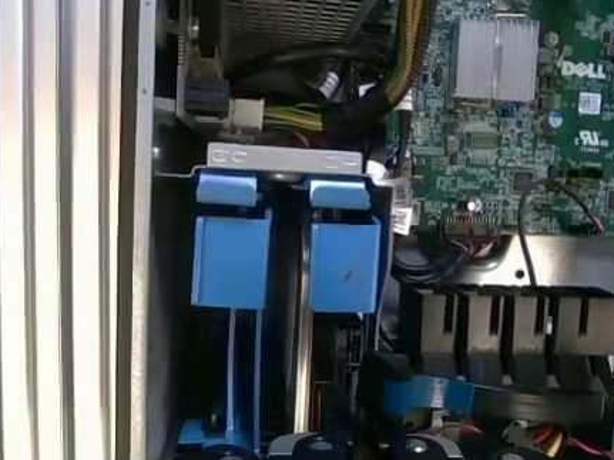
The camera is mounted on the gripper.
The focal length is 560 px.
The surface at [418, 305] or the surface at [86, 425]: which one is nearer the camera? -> surface at [418, 305]
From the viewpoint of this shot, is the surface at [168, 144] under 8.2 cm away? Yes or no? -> No
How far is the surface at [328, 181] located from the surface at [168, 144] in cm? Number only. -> 5.0
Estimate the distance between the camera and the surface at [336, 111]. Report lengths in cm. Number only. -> 23.1
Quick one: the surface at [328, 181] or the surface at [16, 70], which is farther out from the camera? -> surface at [16, 70]
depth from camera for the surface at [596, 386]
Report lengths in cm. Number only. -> 24.0
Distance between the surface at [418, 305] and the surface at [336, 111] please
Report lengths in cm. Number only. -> 8.9
